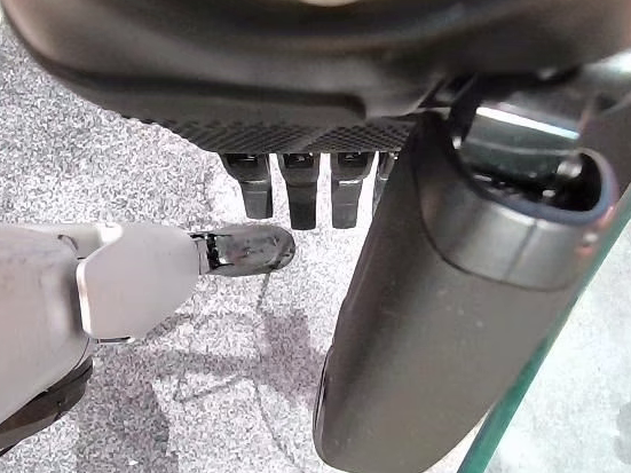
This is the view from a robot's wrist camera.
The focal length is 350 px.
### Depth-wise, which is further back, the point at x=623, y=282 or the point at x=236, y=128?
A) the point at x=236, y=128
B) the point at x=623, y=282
B) the point at x=623, y=282

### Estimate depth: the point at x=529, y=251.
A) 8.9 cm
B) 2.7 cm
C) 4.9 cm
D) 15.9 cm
C) 4.9 cm

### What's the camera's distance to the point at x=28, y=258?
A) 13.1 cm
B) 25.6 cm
A) 13.1 cm

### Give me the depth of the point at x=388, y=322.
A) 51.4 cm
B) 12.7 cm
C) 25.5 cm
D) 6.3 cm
D) 6.3 cm

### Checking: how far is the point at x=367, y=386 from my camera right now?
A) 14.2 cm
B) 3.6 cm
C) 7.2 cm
C) 7.2 cm

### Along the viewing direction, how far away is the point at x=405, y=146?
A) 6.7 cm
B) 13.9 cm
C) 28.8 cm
A) 6.7 cm

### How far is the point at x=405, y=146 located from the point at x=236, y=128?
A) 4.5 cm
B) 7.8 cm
A) 4.5 cm

